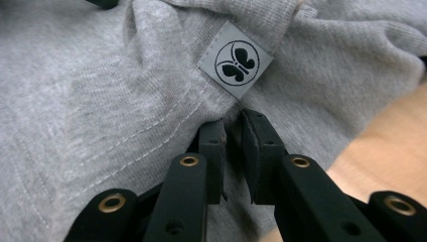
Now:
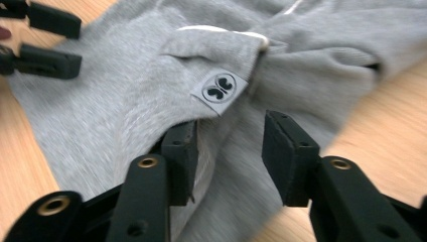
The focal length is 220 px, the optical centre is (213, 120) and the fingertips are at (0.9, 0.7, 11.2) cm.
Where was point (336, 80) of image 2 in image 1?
[379, 70]
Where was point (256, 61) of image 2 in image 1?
[286, 29]
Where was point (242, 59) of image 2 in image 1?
[268, 27]
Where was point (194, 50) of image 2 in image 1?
[197, 1]
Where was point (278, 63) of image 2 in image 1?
[306, 31]
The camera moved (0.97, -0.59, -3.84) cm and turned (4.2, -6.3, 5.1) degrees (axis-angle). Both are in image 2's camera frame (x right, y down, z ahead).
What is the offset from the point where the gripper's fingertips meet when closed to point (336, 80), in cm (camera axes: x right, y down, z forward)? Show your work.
Match in image 1: (379, 70)
Lens distortion: small
Corrected for the turn = (379, 70) rotated by (-4.2, 6.3, -5.1) degrees = (412, 66)
Shift in x = 412 - 336 = 76 px
Pixels from centre = 412 - 213 = 199 px
Depth = (focal length × move right - pixels from centre × move ahead) / shift = (220 × 0.97 - 199 × (-3.84)) / 76 = (213.4 - (-764.16)) / 76 = 977.56 / 76 = 12.9 cm
Right of the camera = (x - centre x) × depth / focal length = (336 - 213) × 12.9 / 220 = 7.2 cm
Down from the camera = (y - centre y) × depth / focal length = (80 - 120) × 12.9 / 220 = -2.3 cm
Offset = (right, down, depth) - fingertips = (7.2, -2.3, 12.9) - (0.9, 0.7, 11.2) = (6.3, -3.0, 1.7) cm
Between the fingers? no
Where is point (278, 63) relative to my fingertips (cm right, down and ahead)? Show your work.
Match in image 1: (306, 31)
Lens distortion: small
Corrected for the turn = (306, 31) rotated by (-4.2, 6.3, -5.1) degrees = (325, 36)
Shift in x = 325 - 278 = 47 px
Pixels from centre = 325 - 213 = 112 px
Depth = (focal length × move right - pixels from centre × move ahead) / shift = (220 × 0.97 - 112 × (-3.84)) / 47 = (213.4 - (-430.08)) / 47 = 643.48 / 47 = 13.7 cm
Right of the camera = (x - centre x) × depth / focal length = (278 - 213) × 13.7 / 220 = 4.0 cm
Down from the camera = (y - centre y) × depth / focal length = (63 - 120) × 13.7 / 220 = -3.5 cm
Offset = (right, down, depth) - fingertips = (4.0, -3.5, 13.7) - (0.9, 0.7, 11.2) = (3.1, -4.2, 2.5) cm
Between the fingers? no
